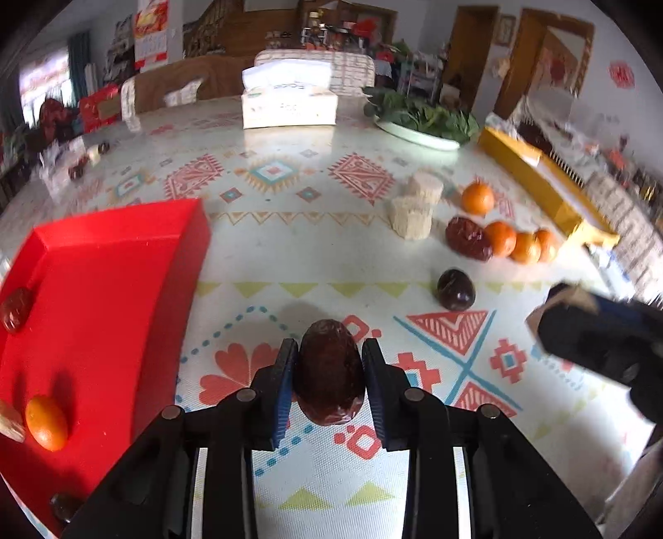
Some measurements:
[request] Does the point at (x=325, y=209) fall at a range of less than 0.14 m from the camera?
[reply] No.
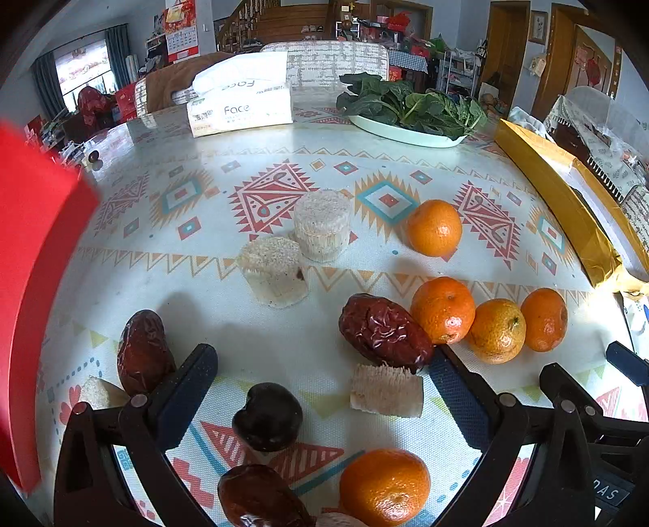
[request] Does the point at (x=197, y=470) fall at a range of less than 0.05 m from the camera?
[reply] No.
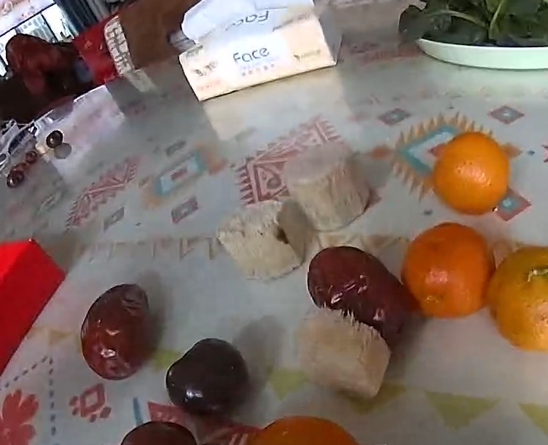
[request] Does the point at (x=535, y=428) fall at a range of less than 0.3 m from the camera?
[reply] Yes.
